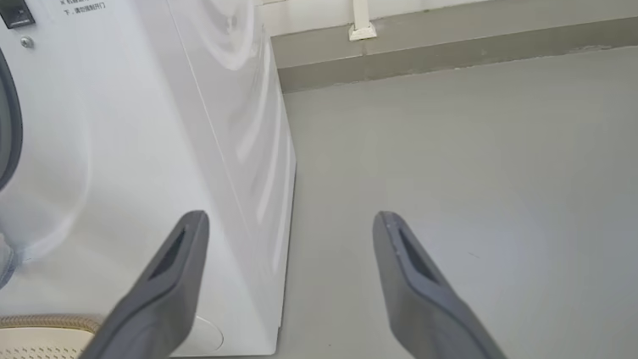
The spot at x=379, y=17 or the spot at x=606, y=182, which one's closer?
the spot at x=606, y=182
So how far is the spot at x=379, y=17 from the spot at x=145, y=118? Answer in millimeters.
about 1061 mm
What depth would a depth sensor at the camera report for the spot at x=145, y=118? Answer in millimeters.
about 300 mm
Tell me how far into the scene the spot at x=347, y=267 sits, measured from the camera. Answer in millimeters.
about 631 mm
